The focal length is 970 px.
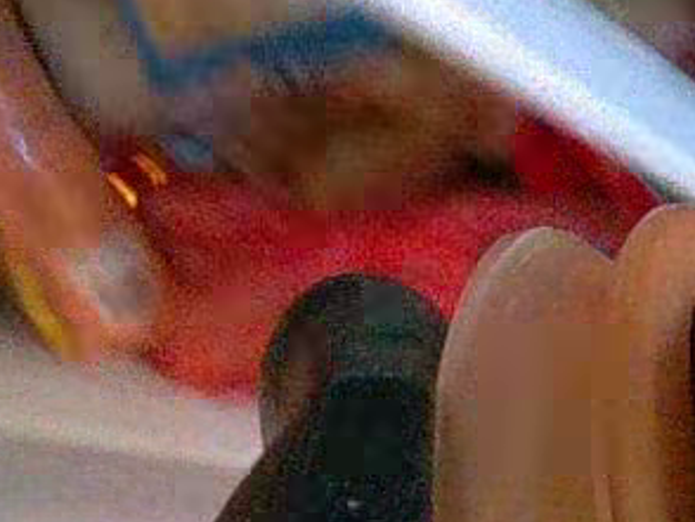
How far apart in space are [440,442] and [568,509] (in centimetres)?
1.3

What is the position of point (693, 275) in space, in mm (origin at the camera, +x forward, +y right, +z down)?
(87, 33, 1)

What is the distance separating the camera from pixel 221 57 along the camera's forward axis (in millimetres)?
284

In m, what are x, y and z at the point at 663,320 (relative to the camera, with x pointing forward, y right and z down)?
(0.081, 0.028, 0.005)

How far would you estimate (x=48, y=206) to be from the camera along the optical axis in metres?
0.267

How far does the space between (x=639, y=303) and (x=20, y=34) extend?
0.708 feet

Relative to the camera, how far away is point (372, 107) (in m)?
0.304

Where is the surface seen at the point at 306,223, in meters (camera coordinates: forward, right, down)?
(0.313, -0.012, -0.012)

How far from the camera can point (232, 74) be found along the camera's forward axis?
0.948 feet

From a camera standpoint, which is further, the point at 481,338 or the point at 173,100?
the point at 173,100

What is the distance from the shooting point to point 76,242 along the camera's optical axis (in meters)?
0.273

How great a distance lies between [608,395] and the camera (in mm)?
74

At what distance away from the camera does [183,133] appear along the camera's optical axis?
0.298 metres

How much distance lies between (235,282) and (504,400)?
23.5 cm

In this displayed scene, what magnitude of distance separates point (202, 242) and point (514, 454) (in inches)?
9.56

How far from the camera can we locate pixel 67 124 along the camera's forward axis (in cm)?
27.0

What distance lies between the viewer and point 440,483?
0.074 metres
